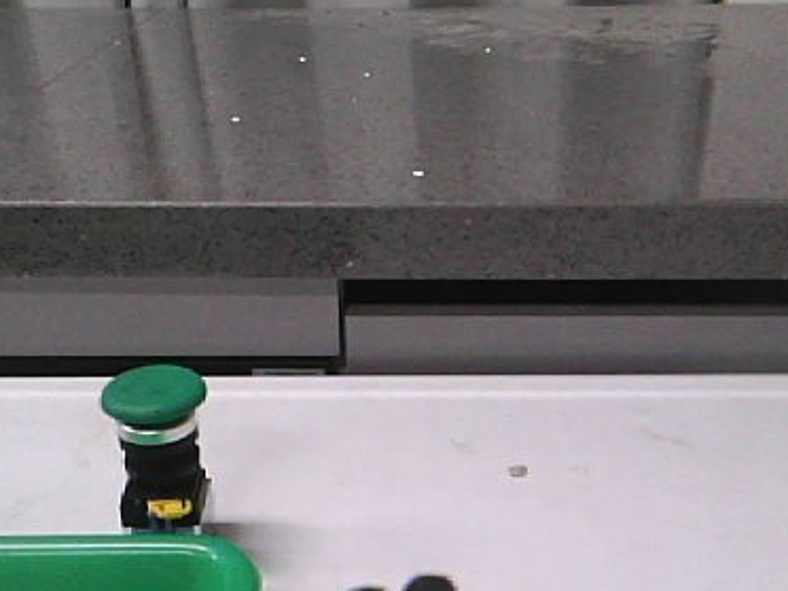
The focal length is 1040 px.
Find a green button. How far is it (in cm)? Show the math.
Position in the image: (153, 395)
Edges: (102, 396), (204, 396)
Span in pixels = 204 - 102 = 102 px
Physical span ≈ 3.6 cm
Depth = focal length × physical span / span in pixels = 1040 × 3.6 / 102 = 36.7 cm
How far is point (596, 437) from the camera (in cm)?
50.0
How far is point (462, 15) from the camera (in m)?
0.996
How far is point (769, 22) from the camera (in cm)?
94.3
